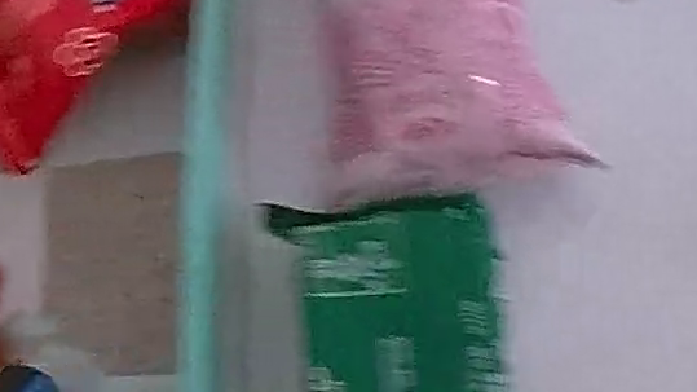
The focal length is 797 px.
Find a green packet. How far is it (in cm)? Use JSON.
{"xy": [413, 365], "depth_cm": 15.7}
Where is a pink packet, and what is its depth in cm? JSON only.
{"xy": [423, 31], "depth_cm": 18.1}
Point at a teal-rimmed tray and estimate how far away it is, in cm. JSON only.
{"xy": [194, 210], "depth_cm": 17.5}
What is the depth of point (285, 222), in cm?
17.9
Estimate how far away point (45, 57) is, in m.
0.194
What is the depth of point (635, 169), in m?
0.199
